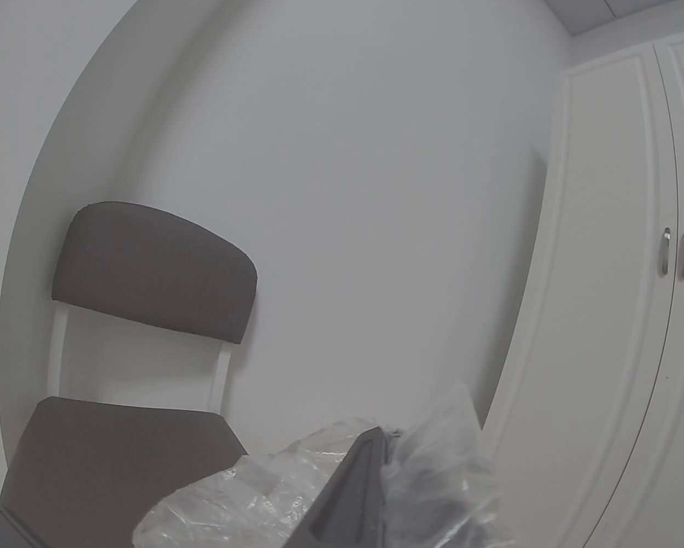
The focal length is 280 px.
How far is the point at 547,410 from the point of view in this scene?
53.0 centimetres

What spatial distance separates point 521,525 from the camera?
1.489ft

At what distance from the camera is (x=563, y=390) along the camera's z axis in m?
0.511

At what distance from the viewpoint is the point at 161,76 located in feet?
1.697

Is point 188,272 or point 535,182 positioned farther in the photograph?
point 535,182

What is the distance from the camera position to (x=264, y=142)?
64.0 centimetres

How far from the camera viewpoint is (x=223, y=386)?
23.18 inches

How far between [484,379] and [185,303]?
1016 millimetres

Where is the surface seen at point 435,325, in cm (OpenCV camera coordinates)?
(29.2, 16.2, 84.7)

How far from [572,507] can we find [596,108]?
1.116m

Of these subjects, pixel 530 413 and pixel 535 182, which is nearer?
pixel 530 413

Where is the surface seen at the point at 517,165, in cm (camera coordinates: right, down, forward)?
(68.9, -44.9, 96.1)

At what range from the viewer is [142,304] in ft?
1.531

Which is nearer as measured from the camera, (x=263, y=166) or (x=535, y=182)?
(x=263, y=166)

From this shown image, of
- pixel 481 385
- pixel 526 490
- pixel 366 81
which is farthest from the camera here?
pixel 481 385

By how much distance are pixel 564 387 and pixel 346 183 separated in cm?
74.9

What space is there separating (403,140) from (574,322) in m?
0.682

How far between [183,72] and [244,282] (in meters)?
0.529

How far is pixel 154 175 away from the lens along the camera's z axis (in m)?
0.559

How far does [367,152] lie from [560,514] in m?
1.036

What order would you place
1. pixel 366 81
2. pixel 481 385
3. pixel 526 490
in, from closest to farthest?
pixel 526 490, pixel 366 81, pixel 481 385

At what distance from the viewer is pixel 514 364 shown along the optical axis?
0.664 m

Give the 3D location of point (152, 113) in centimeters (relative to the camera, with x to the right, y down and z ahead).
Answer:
(-44.1, -36.3, 54.3)
